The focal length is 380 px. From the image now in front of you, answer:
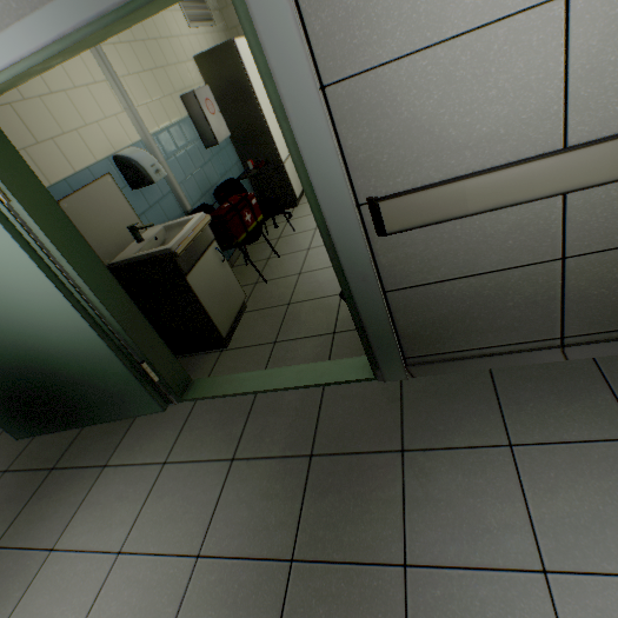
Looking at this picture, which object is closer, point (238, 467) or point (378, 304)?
point (378, 304)

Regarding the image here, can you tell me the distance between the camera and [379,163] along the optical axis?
1530 mm

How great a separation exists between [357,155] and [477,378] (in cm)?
138

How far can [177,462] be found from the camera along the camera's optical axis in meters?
2.42

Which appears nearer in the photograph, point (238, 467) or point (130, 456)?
point (238, 467)

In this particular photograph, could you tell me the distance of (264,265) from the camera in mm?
4244

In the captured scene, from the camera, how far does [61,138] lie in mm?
2699

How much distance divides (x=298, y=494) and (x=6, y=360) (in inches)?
85.2

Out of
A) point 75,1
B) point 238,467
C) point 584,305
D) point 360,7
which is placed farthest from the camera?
point 238,467

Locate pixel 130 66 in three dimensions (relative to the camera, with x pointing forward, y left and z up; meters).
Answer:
(3.46, 1.64, 2.24)

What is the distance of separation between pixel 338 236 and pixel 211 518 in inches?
62.8

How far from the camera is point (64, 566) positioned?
2.12 metres

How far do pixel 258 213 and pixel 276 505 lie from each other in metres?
2.82

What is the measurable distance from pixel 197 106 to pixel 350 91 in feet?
11.1

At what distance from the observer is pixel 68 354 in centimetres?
252

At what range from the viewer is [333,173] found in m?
1.56

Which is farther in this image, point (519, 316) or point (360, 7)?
point (519, 316)

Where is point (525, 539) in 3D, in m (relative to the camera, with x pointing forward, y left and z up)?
(1.45, -0.84, -0.89)

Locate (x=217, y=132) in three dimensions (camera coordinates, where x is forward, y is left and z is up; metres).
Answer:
(4.35, 1.06, 2.06)

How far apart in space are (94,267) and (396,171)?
6.16 feet

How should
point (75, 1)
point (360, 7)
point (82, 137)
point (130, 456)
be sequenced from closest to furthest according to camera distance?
point (360, 7)
point (75, 1)
point (130, 456)
point (82, 137)

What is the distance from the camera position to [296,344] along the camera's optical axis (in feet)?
9.56

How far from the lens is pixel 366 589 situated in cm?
152
